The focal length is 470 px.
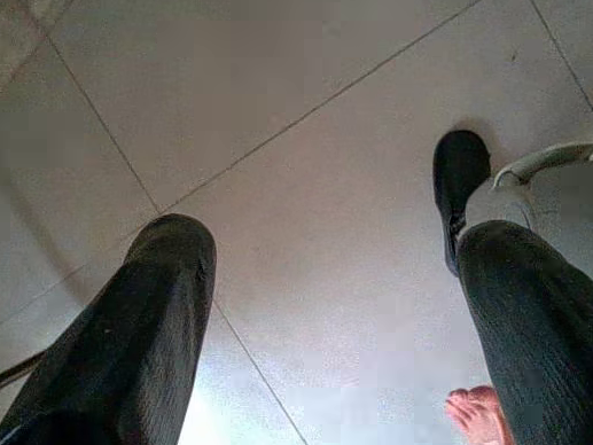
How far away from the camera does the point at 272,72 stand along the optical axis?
2.054ft

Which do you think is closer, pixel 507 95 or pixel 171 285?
pixel 171 285

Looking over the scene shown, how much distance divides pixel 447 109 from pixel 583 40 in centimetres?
17.2

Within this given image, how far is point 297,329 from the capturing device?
695 millimetres

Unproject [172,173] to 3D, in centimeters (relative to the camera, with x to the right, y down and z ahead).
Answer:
(-18.0, -7.2, 68.7)

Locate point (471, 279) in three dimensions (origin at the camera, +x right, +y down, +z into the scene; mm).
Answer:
(37, 12, 96)

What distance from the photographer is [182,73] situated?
25.68 inches

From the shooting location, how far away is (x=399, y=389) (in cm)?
67.6

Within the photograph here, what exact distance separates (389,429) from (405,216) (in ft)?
1.069

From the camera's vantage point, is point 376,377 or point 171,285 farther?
point 376,377

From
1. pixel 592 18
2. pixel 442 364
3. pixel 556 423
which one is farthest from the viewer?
pixel 442 364

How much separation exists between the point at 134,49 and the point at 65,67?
0.114 metres

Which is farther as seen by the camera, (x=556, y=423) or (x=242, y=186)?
(x=242, y=186)

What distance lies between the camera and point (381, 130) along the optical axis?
612mm

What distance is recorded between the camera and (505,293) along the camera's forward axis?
0.080m

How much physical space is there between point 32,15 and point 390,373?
736 millimetres

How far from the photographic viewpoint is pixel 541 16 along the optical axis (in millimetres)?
547

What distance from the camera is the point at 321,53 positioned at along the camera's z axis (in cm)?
60.8

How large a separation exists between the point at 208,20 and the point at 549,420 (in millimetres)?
658

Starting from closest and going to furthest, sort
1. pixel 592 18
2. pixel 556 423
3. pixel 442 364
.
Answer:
pixel 556 423 → pixel 592 18 → pixel 442 364

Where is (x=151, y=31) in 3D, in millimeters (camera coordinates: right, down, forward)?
(-200, -266, 649)

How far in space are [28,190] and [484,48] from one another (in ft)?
2.296

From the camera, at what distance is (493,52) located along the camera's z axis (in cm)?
56.6
